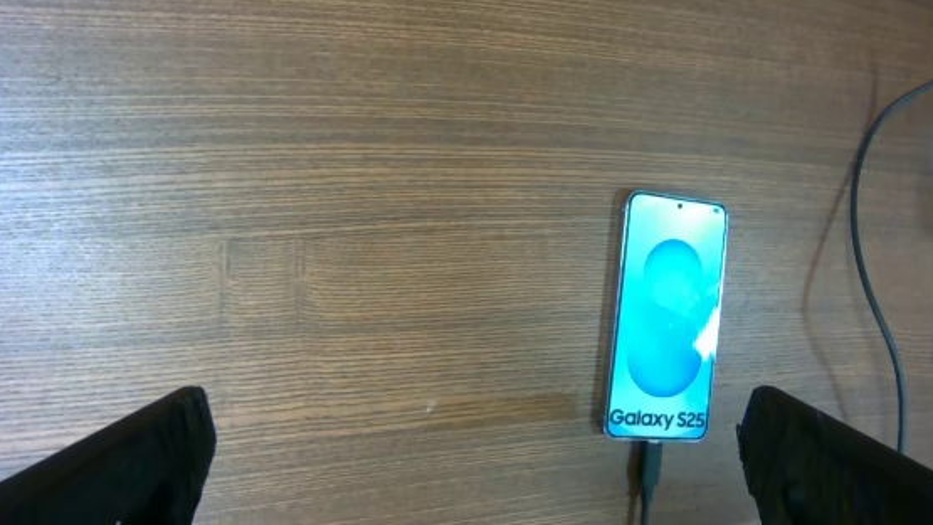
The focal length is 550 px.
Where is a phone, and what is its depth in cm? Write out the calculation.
Location: (669, 295)
Edge pixels: (655, 439), (678, 196)
Apparent span = sqrt((678 - 655)^2 + (439 - 196)^2) = 244 px
Physical span: about 14.6 cm
Depth = focal length * physical span / apparent span = 550 * 14.6 / 244 = 32.9 cm
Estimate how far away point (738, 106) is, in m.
0.356
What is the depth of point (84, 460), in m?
0.067
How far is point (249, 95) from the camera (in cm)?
27.7
